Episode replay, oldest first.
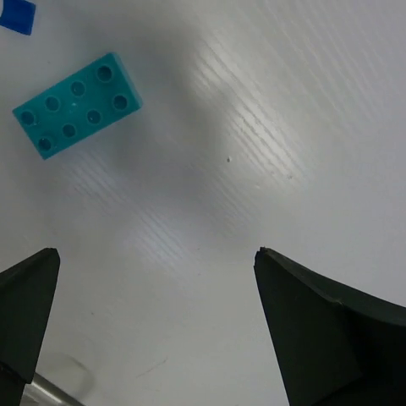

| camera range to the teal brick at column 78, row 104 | 6.8 inches |
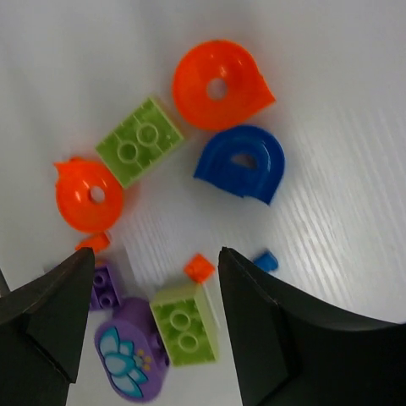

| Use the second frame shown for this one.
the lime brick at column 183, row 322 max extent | 2.0 inches |
